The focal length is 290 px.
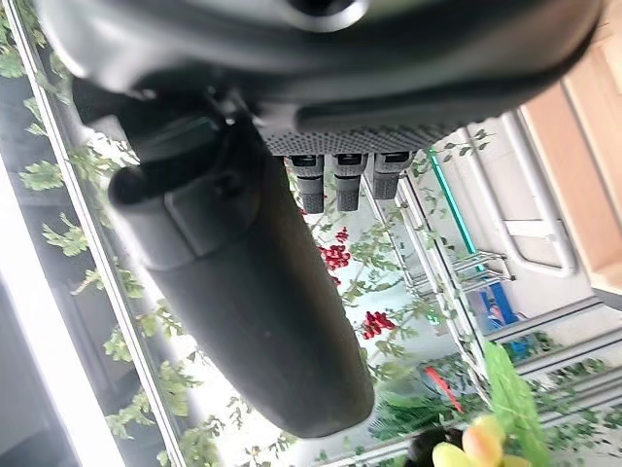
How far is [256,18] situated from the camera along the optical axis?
0.122ft

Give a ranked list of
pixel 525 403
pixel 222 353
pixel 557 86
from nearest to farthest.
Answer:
pixel 222 353, pixel 525 403, pixel 557 86

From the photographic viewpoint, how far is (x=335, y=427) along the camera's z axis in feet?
0.267

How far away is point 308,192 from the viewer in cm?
17.1

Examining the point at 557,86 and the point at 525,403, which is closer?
the point at 525,403

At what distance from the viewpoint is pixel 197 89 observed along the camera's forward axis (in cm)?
4.5

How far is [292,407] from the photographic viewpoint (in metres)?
0.073

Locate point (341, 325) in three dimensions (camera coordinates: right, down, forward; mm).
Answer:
(9, 21, 74)

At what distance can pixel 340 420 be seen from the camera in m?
0.080

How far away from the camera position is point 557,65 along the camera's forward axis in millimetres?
44

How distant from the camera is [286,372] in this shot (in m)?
0.067

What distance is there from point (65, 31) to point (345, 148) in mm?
58

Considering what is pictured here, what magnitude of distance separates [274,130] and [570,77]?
54.6 cm

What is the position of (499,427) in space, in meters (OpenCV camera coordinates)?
(0.156, 0.151, 0.232)

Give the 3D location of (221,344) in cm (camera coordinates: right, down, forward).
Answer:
(-1.8, 2.2, 6.1)

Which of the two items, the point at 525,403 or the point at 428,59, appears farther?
the point at 525,403

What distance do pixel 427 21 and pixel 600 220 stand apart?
55.5 centimetres

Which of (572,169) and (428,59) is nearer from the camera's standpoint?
(428,59)

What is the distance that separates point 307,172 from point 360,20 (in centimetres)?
11.4

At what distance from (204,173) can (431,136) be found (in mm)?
49

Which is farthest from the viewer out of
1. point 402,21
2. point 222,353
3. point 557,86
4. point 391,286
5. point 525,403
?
point 391,286

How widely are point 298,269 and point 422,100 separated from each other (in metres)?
0.038

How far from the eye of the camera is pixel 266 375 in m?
0.066
